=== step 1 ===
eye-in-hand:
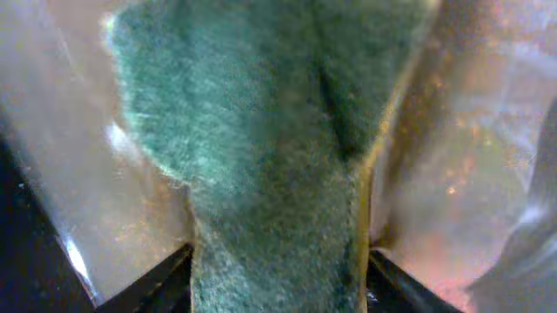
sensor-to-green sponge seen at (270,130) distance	73 mm
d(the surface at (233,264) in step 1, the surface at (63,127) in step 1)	63 mm
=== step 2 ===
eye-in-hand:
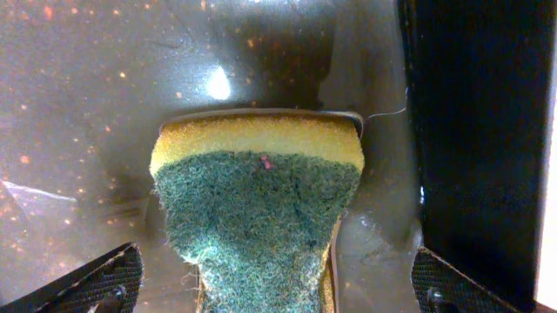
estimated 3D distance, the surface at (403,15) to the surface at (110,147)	98 mm
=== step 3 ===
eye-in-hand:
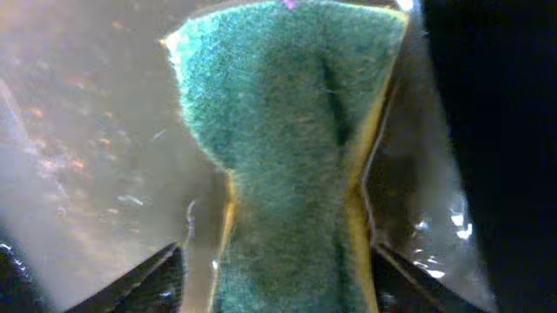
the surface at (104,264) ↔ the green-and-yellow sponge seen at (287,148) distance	95 mm
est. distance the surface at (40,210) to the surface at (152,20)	88 mm
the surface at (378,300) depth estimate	87 mm
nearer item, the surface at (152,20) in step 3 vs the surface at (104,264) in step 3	the surface at (152,20) in step 3
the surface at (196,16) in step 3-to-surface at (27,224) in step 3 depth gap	29 mm
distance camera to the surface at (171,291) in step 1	73 mm
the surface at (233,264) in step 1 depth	81 mm
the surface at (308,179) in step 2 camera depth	74 mm
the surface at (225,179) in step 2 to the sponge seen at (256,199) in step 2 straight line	10 mm
